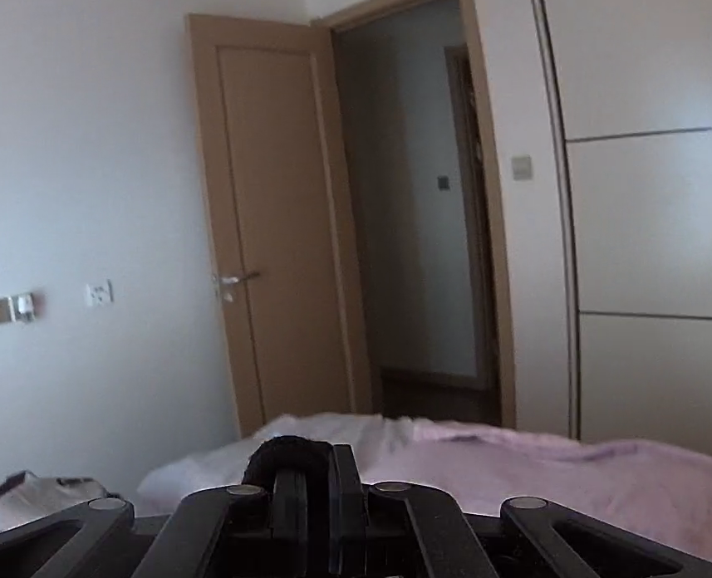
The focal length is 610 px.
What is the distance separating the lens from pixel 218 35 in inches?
93.59

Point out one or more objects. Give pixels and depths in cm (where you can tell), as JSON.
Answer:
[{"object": "garment", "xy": [286, 447]}, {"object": "open door", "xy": [282, 233], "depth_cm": 262.3}]

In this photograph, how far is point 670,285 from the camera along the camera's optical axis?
1.942 m

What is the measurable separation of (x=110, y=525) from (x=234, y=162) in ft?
8.122

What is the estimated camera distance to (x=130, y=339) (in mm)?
2163

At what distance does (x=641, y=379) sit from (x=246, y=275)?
1.579m

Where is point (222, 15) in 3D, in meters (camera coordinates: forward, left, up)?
(2.450, 0.555, 1.188)

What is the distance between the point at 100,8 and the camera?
6.708 feet

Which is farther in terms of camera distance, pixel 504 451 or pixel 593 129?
pixel 593 129

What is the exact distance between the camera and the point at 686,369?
1921mm

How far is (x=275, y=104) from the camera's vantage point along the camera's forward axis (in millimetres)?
2589

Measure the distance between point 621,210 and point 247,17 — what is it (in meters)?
1.751

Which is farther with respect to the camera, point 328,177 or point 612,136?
point 328,177

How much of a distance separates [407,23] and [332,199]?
3.037 feet

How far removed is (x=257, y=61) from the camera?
2.524 m

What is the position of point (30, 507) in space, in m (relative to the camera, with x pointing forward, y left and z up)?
(1.030, 0.627, -0.423)

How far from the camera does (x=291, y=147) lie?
266.1 cm
